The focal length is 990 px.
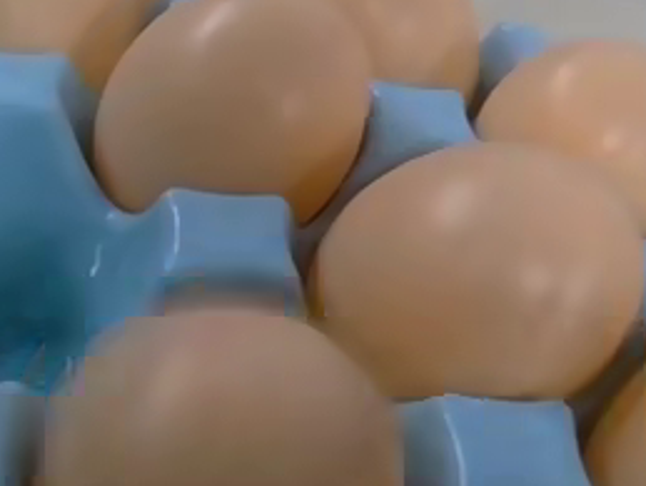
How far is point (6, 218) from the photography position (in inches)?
6.22

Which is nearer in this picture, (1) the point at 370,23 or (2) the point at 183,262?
(2) the point at 183,262

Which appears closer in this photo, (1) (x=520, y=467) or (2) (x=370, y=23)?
(1) (x=520, y=467)

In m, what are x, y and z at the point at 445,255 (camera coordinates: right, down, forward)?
(0.017, 0.002, 0.144)

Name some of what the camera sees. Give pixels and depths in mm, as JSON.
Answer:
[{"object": "egg", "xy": [220, 479], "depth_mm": 99}]

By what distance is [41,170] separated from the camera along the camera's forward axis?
159 mm

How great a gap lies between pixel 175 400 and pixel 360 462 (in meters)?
0.022

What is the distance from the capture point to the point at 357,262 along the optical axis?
0.489 ft

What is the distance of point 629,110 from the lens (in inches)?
7.24

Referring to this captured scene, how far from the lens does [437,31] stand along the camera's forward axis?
0.650 feet

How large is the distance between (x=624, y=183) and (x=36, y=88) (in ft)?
0.344

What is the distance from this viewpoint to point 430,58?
19.6 centimetres

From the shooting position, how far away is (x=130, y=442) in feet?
0.325

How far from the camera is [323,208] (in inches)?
6.65

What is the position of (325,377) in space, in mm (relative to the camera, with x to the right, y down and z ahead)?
(0, 14, 105)

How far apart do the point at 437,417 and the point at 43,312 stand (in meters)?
0.070

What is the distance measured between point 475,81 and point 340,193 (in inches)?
2.14
